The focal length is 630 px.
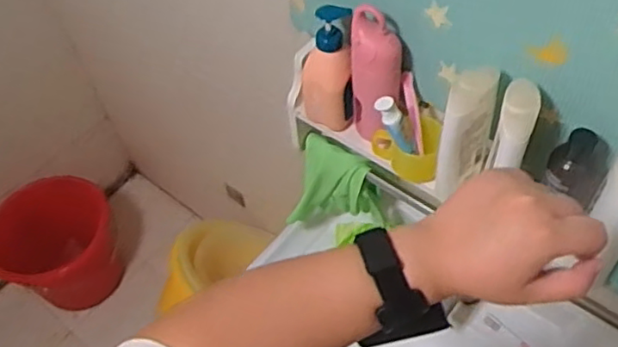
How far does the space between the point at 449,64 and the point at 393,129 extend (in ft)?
0.36

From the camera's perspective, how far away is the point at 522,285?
412 mm

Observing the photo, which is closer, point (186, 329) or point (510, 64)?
point (186, 329)

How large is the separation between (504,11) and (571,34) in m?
0.07

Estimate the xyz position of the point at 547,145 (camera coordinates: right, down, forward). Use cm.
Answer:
(28.9, -3.4, 74.8)

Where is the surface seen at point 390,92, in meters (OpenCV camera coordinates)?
(0.111, -0.109, 0.838)

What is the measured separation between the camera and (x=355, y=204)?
1058 millimetres

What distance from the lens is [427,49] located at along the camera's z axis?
794mm

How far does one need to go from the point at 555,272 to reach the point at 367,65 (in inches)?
17.63

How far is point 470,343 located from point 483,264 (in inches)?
30.13

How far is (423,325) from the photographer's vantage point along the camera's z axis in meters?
0.47

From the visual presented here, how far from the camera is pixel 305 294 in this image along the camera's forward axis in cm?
42.6

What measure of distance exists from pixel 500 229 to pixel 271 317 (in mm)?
161

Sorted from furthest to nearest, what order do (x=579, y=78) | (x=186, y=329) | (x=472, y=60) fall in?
(x=472, y=60) → (x=579, y=78) → (x=186, y=329)

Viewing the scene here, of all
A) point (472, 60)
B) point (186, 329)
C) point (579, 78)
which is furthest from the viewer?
point (472, 60)

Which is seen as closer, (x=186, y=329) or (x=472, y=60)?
(x=186, y=329)

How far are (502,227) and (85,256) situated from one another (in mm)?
1745

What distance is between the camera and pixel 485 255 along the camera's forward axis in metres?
0.41

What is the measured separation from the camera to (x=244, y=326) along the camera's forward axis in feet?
1.37

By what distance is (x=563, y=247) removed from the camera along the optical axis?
1.305ft

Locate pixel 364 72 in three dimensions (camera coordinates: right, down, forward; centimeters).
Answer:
(7.4, -13.2, 81.9)

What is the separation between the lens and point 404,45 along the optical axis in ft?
2.68
